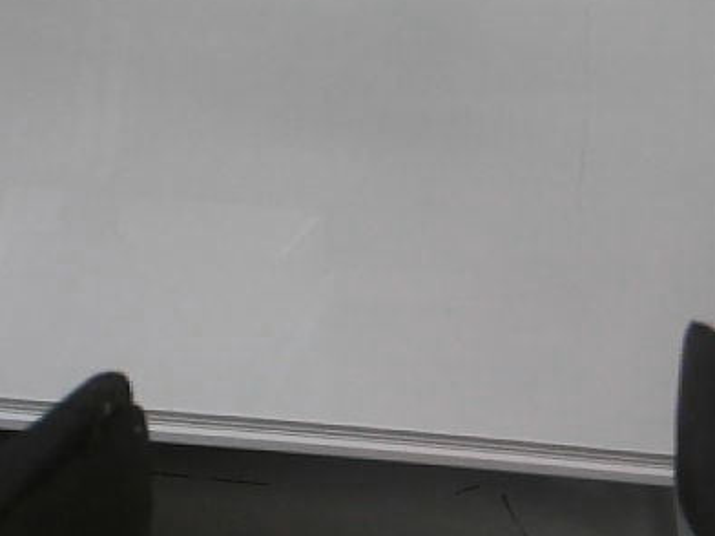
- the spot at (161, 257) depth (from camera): 40.1 centimetres
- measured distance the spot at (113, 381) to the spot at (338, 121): 26.0 centimetres
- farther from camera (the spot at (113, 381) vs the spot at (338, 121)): the spot at (338, 121)
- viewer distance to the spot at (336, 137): 36.3 centimetres
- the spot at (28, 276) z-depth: 41.2 centimetres
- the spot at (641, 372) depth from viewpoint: 40.9 centimetres
